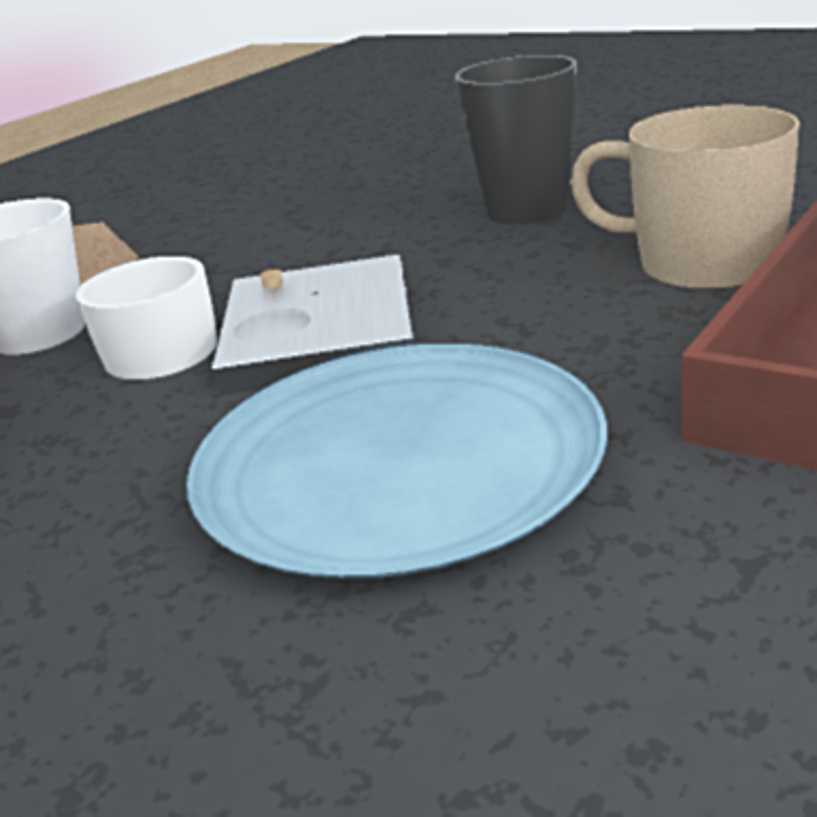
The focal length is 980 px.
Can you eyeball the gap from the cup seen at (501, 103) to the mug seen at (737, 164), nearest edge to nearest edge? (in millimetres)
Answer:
57
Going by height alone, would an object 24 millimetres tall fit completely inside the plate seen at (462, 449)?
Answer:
No.
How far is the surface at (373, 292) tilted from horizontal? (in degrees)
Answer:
0
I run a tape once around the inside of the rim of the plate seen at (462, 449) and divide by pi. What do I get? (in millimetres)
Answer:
182
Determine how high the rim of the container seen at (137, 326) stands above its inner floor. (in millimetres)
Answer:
44
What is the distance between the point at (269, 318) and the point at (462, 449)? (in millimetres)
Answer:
188
